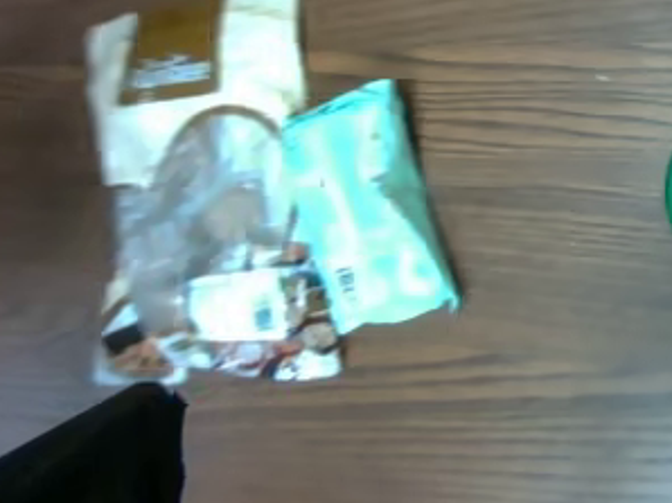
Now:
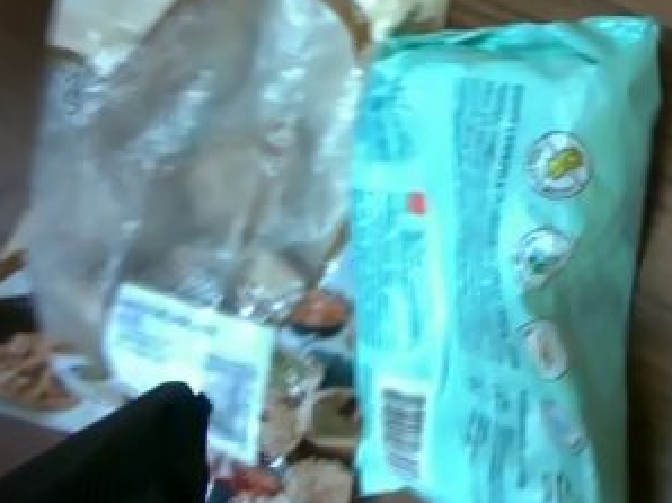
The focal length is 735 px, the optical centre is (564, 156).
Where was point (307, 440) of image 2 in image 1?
[307, 316]
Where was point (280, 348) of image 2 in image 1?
[281, 277]
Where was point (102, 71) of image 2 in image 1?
[145, 187]
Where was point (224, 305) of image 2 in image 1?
[245, 268]
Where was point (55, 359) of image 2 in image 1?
[159, 343]
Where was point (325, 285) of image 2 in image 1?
[293, 240]
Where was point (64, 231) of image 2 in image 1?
[149, 270]
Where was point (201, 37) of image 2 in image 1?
[190, 155]
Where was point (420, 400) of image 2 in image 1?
[350, 267]
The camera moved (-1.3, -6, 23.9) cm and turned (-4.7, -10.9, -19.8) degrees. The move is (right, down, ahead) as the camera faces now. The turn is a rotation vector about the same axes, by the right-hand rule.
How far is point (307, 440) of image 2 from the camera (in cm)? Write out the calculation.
In image 1: (307, 316)
Lens distortion: small
With the camera's turn undone = (307, 316) rotated by (4.7, 10.9, 19.8) degrees = (429, 181)
Shift in y = 181 - 440 = -259 px
Pixels from centre = 181 - 156 = 25 px
Depth = (focal length × move down - pixels from centre × move ahead) / shift = (735 × (-6) - 25 × 23.9) / (-259) = (-4410 - 597.5) / (-259) = -5007.5 / (-259) = 19.3 cm
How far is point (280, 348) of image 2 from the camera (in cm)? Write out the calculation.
In image 1: (281, 277)
Lens distortion: small
With the camera's turn undone = (281, 277) rotated by (4.7, 10.9, 19.8) degrees = (419, 138)
Shift in y = 138 - 348 = -210 px
Pixels from centre = 138 - 156 = -18 px
Depth = (focal length × move down - pixels from centre × move ahead) / shift = (735 × (-6) - (-18) × 23.9) / (-210) = (-4410 - (-430.2)) / (-210) = -3979.8 / (-210) = 19.0 cm
